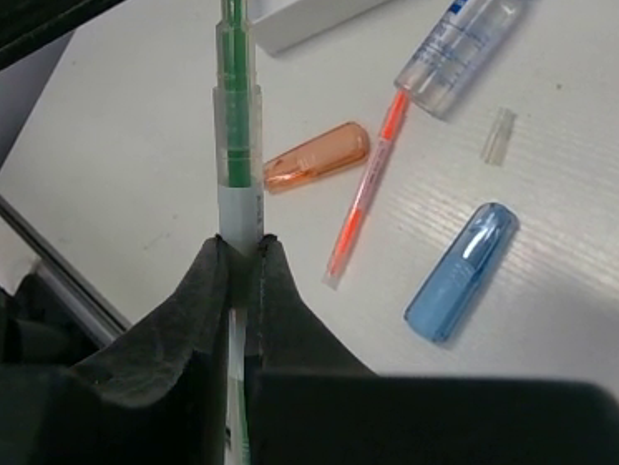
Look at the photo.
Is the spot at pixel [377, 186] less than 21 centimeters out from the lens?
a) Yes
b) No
b
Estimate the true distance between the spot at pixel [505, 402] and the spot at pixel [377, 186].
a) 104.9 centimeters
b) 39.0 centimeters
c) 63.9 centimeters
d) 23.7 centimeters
b
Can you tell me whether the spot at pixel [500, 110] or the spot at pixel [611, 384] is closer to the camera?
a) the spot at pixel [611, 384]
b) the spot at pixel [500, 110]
a
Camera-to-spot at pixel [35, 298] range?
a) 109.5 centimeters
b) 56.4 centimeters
b
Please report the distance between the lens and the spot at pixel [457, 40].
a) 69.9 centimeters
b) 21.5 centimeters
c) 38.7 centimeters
c
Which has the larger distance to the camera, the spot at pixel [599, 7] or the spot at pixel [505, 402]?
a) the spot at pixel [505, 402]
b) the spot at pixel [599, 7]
b
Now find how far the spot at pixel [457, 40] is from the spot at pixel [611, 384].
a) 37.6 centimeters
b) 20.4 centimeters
b
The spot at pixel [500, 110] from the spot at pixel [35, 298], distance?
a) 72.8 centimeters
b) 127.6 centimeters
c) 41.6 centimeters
c
